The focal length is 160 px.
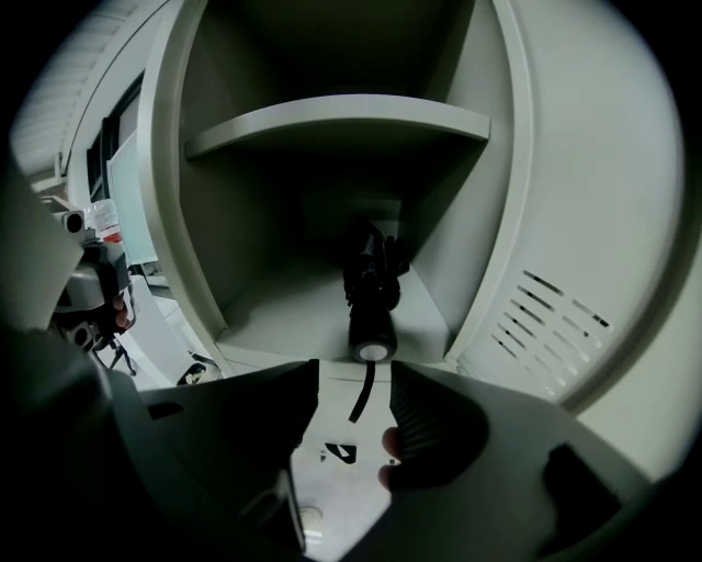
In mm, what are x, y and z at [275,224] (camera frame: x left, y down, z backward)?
(157, -113, -311)

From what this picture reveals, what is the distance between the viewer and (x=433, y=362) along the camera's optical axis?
0.448 ft

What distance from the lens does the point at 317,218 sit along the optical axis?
0.47m

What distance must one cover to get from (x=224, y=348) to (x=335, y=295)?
0.15 meters

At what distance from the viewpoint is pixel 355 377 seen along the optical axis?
0.482 feet

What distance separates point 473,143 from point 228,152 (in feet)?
0.89

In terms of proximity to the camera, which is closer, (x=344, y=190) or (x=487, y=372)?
(x=487, y=372)

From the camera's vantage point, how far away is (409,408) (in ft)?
0.22

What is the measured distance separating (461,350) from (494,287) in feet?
0.21

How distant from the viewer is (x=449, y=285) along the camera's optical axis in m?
0.18

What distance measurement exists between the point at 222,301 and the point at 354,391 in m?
0.19

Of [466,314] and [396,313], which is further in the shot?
[396,313]

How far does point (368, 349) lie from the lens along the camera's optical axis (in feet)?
0.40

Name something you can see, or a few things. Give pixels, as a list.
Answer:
- umbrella (371,299)

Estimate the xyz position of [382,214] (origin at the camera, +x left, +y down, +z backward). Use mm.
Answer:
(-85, -186, -451)

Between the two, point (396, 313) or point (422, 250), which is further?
point (422, 250)

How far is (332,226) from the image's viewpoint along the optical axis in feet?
1.56

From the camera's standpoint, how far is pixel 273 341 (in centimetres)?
15.5
